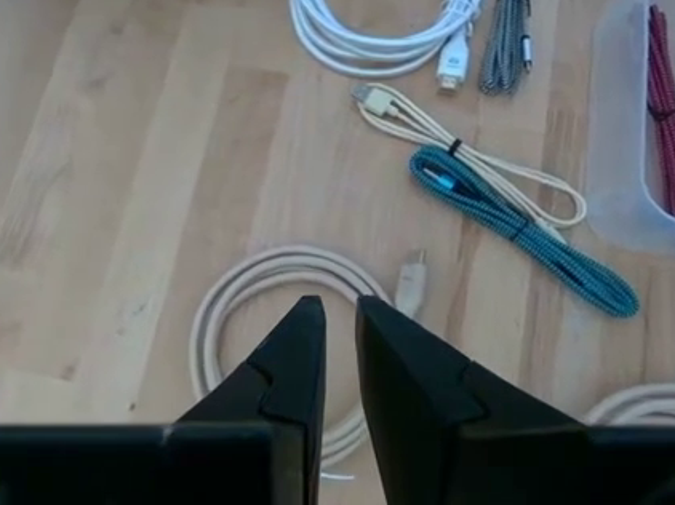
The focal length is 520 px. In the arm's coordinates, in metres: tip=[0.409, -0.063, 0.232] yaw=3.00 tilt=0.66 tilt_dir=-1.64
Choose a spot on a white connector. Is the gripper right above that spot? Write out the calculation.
White connector: at (451, 67)
Going straight down, the gripper lands at: (323, 364)
Offset right in the image ≈ 0.094 m
Offset up in the image ≈ 0.202 m
Image right, in the arm's axes = (cos(yaw), sin(yaw)) = (cos(3.00), sin(3.00)) = (-0.990, 0.141)
Image up, in the arm's axes = (-sin(yaw), cos(yaw)) = (-0.141, -0.990)
Move = offset right · image right + offset up · image up = 0.094 · (-0.990, 0.141) + 0.202 · (-0.141, -0.990) = (-0.122, -0.187) m
New position = tip + move = (0.409, -0.063) + (-0.122, -0.187) = (0.287, -0.250) m
Length of the move = √((-0.122)² + (-0.187)²) = 0.223 m
Lined up (within 0.02 m)? 0.223 ≥ 0.02, so no
